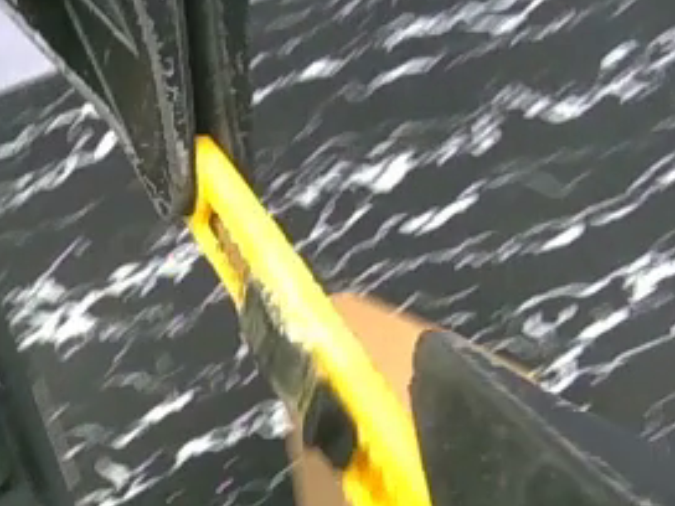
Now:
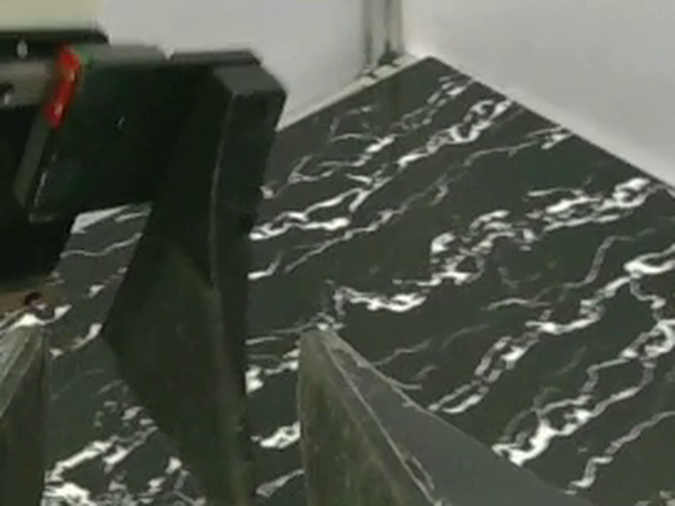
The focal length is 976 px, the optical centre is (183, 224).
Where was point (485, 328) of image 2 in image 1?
[645, 147]
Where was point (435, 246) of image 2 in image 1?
[606, 61]
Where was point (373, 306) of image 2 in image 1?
[530, 114]
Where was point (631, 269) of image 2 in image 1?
out of view
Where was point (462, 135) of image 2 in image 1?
out of view
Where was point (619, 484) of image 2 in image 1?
out of view
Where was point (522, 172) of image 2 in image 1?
out of view
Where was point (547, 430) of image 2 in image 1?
out of view
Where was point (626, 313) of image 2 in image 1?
out of view
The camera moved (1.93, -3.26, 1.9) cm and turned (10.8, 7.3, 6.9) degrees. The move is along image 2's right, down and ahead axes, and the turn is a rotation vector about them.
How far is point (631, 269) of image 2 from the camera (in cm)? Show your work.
Match in image 1: out of view, so can't triangulate
Depth ≈ 74.7 cm
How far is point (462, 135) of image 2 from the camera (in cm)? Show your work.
Match in image 1: out of view, so can't triangulate
Depth ≈ 90.0 cm
